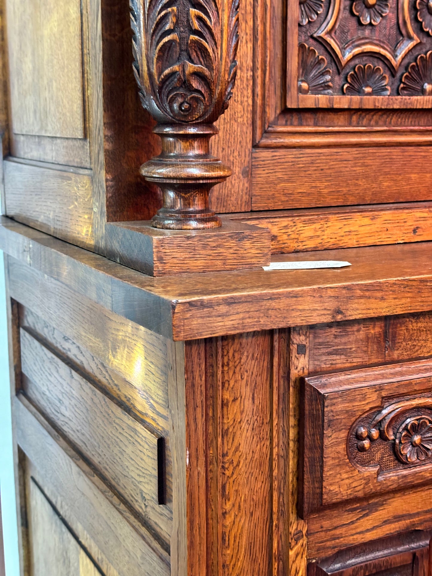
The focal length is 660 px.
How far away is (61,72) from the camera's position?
0.80 m

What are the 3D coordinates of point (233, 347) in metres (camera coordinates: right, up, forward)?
(0.02, -0.05, 0.58)

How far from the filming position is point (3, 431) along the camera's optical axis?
1195mm

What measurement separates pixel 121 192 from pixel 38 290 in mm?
311

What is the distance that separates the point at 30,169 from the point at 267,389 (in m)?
0.53

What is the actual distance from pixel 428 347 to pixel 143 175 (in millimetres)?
334

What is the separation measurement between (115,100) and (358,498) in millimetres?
474

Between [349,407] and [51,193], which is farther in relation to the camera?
[51,193]

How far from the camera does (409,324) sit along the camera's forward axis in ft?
2.13

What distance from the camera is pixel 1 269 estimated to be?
1.15 m

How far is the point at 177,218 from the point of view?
0.66 meters

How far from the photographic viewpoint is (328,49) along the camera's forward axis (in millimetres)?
800

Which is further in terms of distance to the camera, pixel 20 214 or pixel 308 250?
pixel 20 214

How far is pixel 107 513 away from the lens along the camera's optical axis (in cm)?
79

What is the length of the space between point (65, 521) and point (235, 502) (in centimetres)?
46

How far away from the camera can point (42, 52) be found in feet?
2.83

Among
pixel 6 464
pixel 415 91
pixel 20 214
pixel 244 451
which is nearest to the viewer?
pixel 244 451

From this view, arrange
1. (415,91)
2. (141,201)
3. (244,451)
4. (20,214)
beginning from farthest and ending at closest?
1. (20,214)
2. (415,91)
3. (141,201)
4. (244,451)

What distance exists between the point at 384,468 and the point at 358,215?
0.31 meters

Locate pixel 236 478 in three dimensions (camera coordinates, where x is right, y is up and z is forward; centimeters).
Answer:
(2, -17, 60)

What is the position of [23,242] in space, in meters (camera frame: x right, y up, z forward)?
(-0.26, 0.06, 0.88)

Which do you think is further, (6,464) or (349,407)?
(6,464)

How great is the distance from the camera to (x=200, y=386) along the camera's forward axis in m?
0.56
